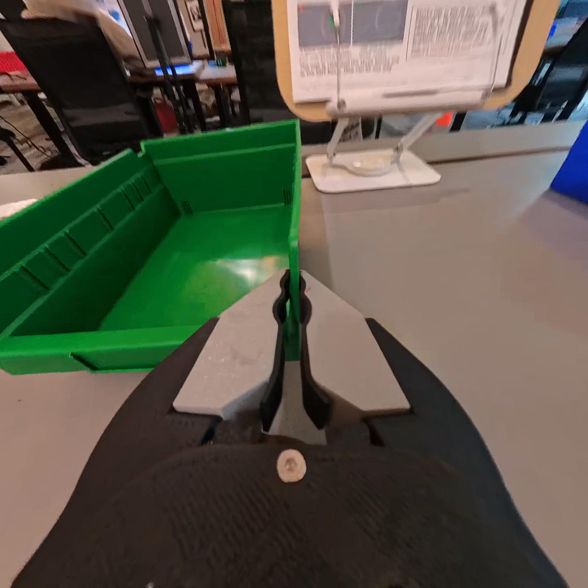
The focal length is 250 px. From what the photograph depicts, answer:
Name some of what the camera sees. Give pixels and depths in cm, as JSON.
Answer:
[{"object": "green bin", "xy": [95, 254], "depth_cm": 23.3}, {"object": "table", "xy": [445, 286], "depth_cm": 27.1}]

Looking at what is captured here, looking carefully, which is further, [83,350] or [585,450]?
[585,450]

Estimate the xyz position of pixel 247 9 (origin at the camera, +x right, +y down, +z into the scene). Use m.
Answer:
(-0.187, -1.159, 1.003)

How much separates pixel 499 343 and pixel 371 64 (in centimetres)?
34.8

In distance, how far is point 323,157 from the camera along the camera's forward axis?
52.0 centimetres

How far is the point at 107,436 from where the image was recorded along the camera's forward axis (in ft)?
0.191

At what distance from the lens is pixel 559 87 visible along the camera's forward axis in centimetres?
207.6

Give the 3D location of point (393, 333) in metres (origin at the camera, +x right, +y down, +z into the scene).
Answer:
(0.094, 0.037, 0.233)

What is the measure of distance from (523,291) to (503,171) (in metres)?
0.332

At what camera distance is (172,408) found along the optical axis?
0.064m

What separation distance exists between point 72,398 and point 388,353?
253mm

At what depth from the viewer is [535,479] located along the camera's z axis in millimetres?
157

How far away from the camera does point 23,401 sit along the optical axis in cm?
20.1

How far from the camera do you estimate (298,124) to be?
27.0 centimetres

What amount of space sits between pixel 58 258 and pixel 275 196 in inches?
10.14

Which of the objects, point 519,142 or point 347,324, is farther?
point 519,142

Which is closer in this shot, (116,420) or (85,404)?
(116,420)

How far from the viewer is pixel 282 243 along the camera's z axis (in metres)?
0.306
